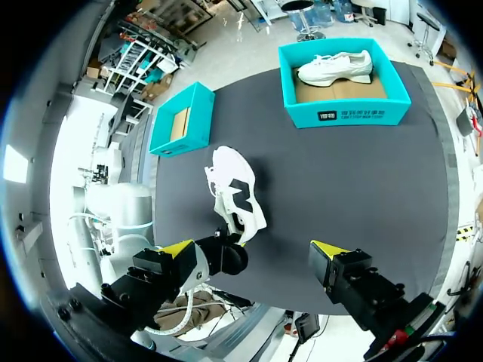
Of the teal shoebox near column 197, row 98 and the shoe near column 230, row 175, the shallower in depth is the shoe.
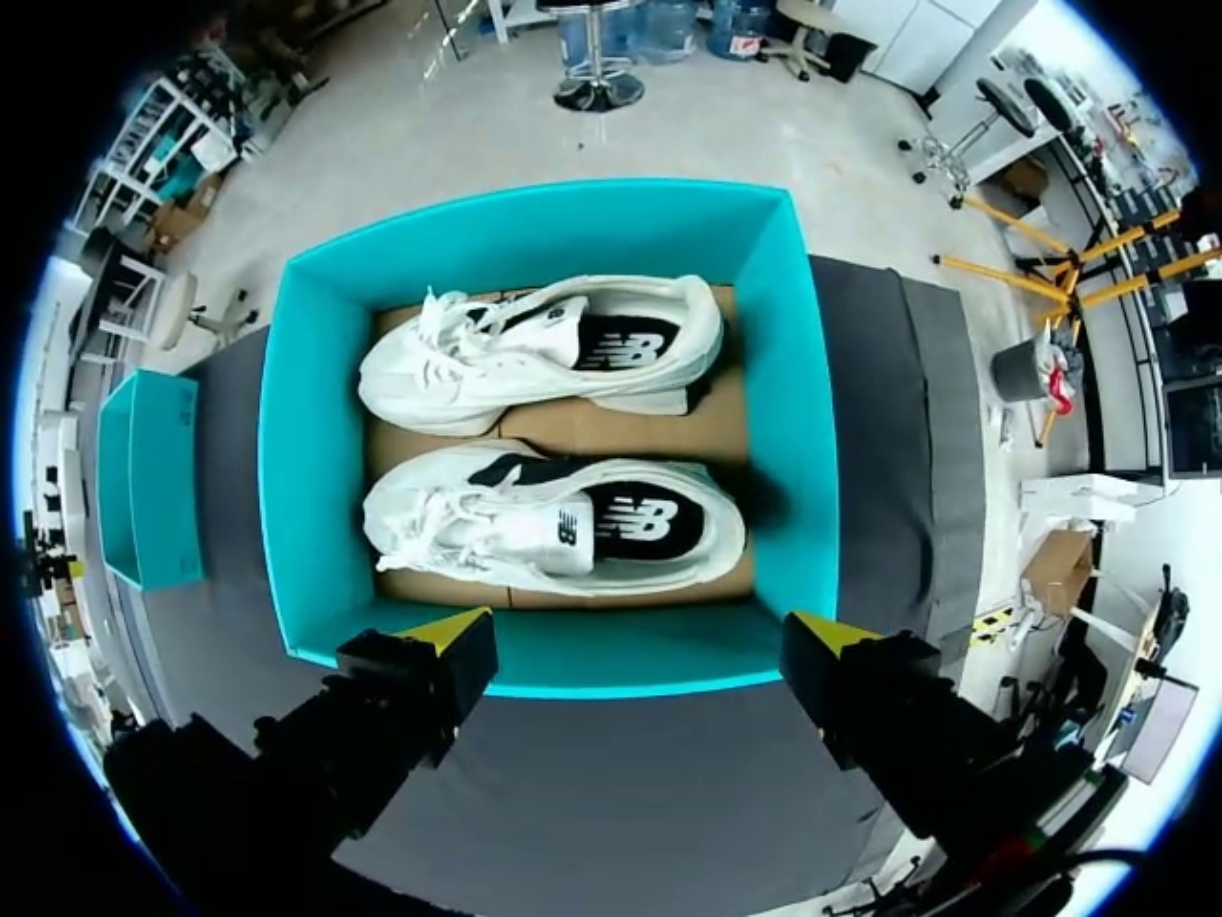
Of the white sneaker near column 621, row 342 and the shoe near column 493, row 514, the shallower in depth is the shoe.
